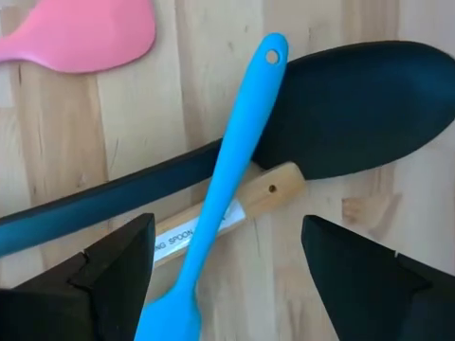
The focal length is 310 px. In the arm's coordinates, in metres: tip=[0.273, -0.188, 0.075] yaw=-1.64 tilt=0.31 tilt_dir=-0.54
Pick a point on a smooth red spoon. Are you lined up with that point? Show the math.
Smooth red spoon: at (79, 36)
Where the gripper would land: (210, 204)
Offset right in the image ≈ -0.063 m
Offset up in the image ≈ 0.083 m
Image right, in the arm's axes = (cos(yaw), sin(yaw)) = (cos(-1.64), sin(-1.64)) = (-0.069, -0.998)
Image up, in the arm's axes = (-sin(yaw), cos(yaw)) = (0.998, -0.069)
Move = offset right × image right + offset up × image up = -0.063 × (-0.069, -0.998) + 0.083 × (0.998, -0.069) = (0.087, 0.057) m
New position = tip + move = (0.273, -0.188) + (0.087, 0.057) = (0.360, -0.131) m
Length of the move = √(0.087² + 0.057²) = 0.104 m
Lined up (within 0.02 m)? 0.104 ≥ 0.02, so no
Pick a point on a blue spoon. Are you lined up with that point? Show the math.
Blue spoon: at (172, 320)
Where the gripper would land: (210, 204)
Offset right in the image ≈ -0.019 m
Offset up in the image ≈ -0.071 m
Image right, in the arm's axes = (cos(yaw), sin(yaw)) = (cos(-1.64), sin(-1.64)) = (-0.069, -0.998)
Image up, in the arm's axes = (-sin(yaw), cos(yaw)) = (0.998, -0.069)
Move = offset right × image right + offset up × image up = -0.019 × (-0.069, -0.998) + (-0.071) × (0.998, -0.069) = (-0.070, 0.024) m
New position = tip + move = (0.273, -0.188) + (-0.070, 0.024) = (0.203, -0.164) m
Length of the move = √((-0.070)² + 0.024²) = 0.074 m
Lined up (within 0.02 m)? 0.074 ≥ 0.02, so no
